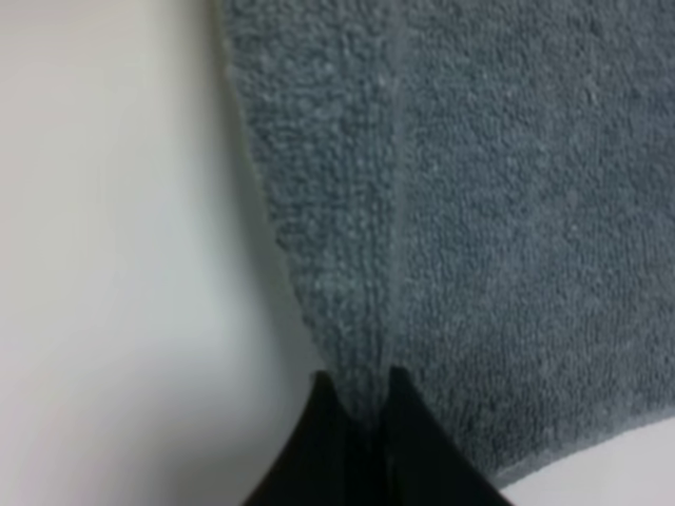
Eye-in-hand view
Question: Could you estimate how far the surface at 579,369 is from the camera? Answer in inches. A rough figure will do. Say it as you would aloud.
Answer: Seven inches.

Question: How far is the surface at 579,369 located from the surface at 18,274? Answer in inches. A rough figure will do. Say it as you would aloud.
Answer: Six inches.

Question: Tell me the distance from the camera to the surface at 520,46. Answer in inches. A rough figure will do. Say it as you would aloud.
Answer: Six inches.

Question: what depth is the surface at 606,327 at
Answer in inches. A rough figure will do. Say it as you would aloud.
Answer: Seven inches.

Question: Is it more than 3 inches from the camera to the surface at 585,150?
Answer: Yes.

